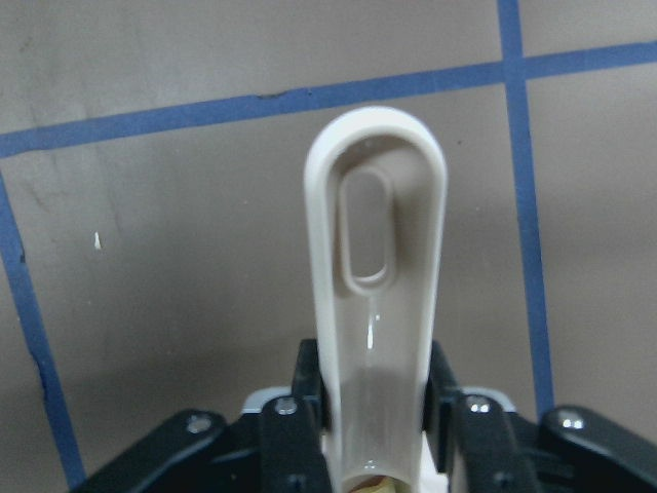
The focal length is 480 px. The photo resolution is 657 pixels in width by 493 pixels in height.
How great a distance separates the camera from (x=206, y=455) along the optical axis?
99 millimetres

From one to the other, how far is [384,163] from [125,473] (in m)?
0.107

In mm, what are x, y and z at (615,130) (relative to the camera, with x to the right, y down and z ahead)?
(130, -53, 223)

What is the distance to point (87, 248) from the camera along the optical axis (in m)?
0.216

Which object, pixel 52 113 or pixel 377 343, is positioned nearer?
pixel 377 343

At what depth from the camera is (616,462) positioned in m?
0.089

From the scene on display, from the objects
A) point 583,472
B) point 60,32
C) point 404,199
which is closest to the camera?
point 583,472

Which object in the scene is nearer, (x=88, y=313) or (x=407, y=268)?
(x=407, y=268)

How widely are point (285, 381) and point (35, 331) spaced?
11.7 cm

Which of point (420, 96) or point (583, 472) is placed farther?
point (420, 96)

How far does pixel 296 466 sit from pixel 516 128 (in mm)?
189

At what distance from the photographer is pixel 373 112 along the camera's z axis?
0.132 metres

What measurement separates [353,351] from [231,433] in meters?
0.055

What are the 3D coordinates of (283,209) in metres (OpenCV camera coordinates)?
(-0.024, -0.017, 0.219)

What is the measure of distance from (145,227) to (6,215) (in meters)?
0.060

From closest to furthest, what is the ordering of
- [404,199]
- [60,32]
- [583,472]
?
[583,472] < [404,199] < [60,32]

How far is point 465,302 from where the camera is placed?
231 mm

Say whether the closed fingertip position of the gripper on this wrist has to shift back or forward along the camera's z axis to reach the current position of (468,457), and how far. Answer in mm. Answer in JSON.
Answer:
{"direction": "back", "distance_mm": 73}

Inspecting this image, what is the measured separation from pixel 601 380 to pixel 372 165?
0.584 feet

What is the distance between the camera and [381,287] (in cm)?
15.5

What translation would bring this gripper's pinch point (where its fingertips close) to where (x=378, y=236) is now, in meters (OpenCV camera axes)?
(0.007, -0.043, 0.060)

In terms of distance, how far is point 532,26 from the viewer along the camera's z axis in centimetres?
21.4

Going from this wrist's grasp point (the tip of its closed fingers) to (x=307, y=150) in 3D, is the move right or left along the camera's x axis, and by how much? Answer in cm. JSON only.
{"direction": "left", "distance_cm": 2.5}

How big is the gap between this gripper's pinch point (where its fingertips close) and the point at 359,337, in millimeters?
11

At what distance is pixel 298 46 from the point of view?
0.685 feet

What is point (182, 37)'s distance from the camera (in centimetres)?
20.5

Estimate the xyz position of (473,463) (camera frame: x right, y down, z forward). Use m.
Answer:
(0.024, 0.038, 0.083)
